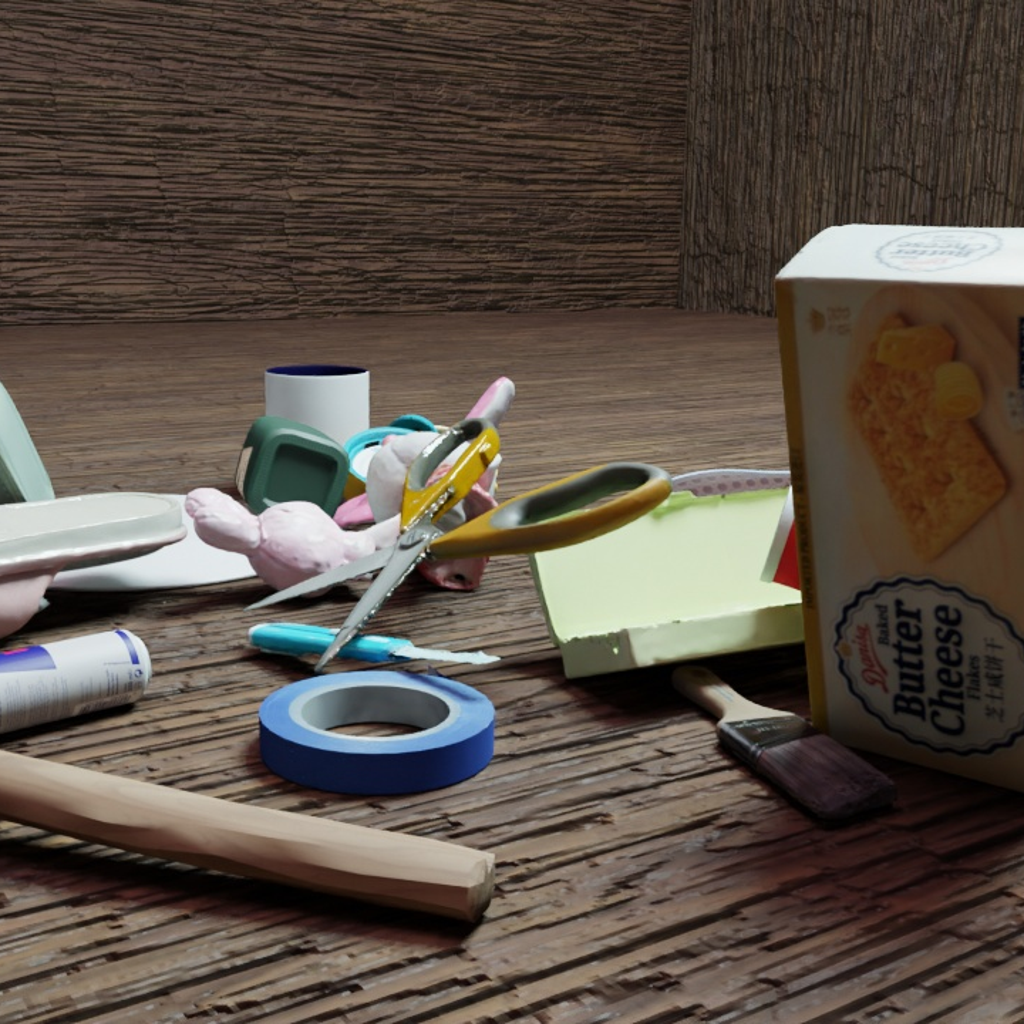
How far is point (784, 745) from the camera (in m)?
0.529
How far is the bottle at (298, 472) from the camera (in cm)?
90.0
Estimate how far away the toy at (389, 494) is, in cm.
81.1
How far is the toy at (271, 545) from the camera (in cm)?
73.6
